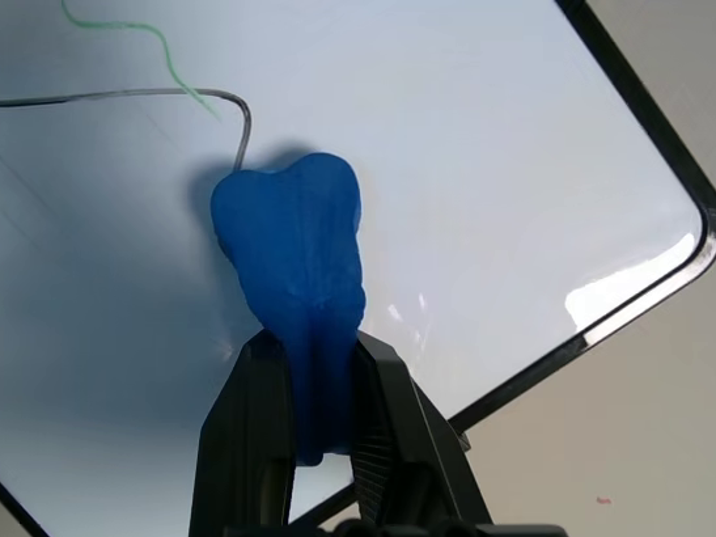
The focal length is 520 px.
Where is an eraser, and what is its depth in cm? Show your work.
Pixel: (289, 269)
Edges: (277, 171), (344, 447)
Span in pixels = √((344 − 277)² + (447 − 171)²) = 284 px
Real span ≈ 7.0 cm
Depth = focal length × real span / span in pixels = 520 × 7.0 / 284 = 12.8 cm
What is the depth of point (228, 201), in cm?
12.6
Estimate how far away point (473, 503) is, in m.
0.084
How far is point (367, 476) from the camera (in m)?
0.110
